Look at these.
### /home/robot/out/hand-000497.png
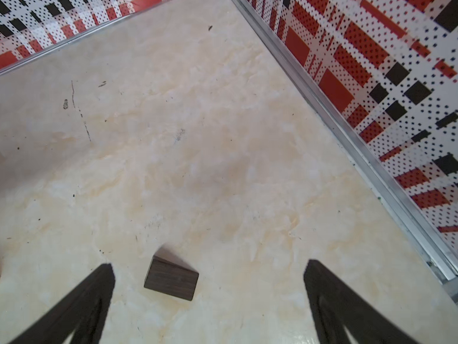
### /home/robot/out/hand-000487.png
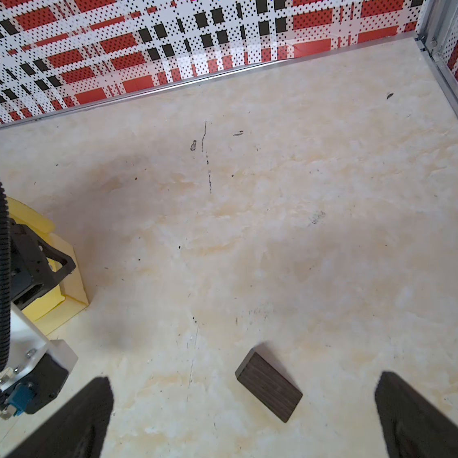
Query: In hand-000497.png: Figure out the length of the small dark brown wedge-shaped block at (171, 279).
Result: I'd guess 2.4 inches.
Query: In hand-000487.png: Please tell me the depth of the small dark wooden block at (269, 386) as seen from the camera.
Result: Roughly 10.3 inches.
